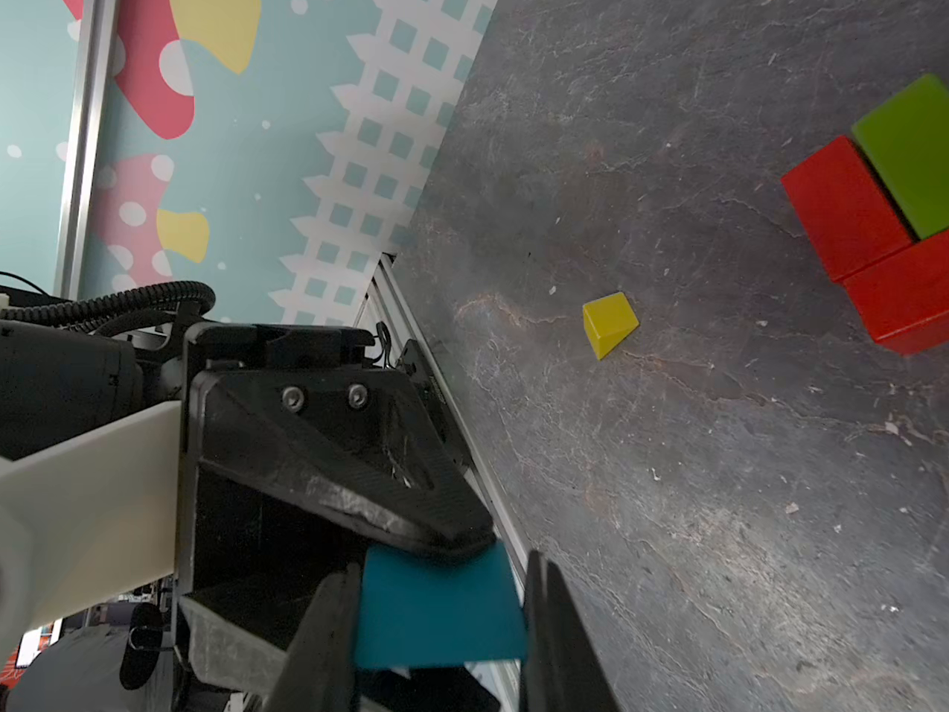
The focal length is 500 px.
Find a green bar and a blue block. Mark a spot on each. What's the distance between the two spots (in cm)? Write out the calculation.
Green bar: at (947, 173), depth ≈ 19.4 cm
Blue block: at (441, 614), depth ≈ 8.5 cm
Difference in the image plane ≈ 22.7 cm
Depth difference = 19.4 − 8.5 = 10.9 cm
Total distance = √(difference in the image plane² + depth difference²) = √(22.7² + 10.9²) = 25.2 cm
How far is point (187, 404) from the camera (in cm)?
15.6
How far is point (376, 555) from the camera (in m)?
0.10
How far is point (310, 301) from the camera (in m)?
0.81
